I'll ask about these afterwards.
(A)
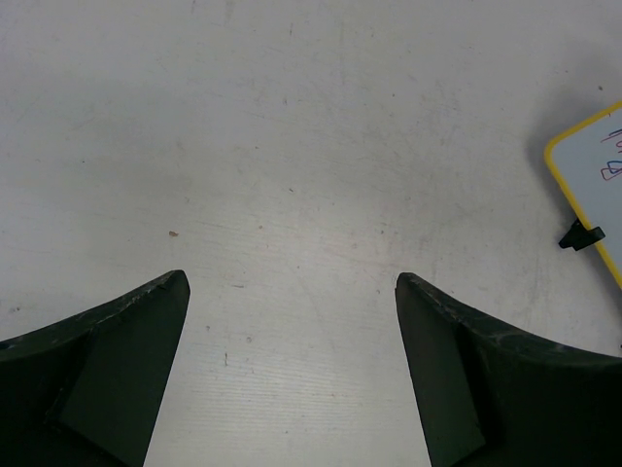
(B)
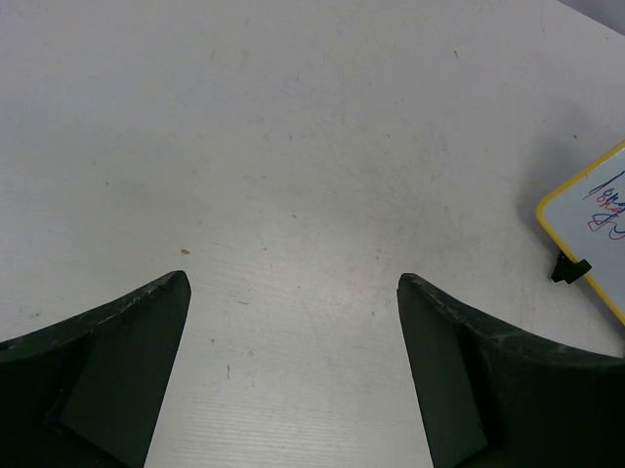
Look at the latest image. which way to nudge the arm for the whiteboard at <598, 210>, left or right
right
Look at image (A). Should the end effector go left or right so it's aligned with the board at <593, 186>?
right
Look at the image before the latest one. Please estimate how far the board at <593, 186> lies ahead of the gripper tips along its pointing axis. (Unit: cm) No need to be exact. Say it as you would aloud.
twenty-one centimetres
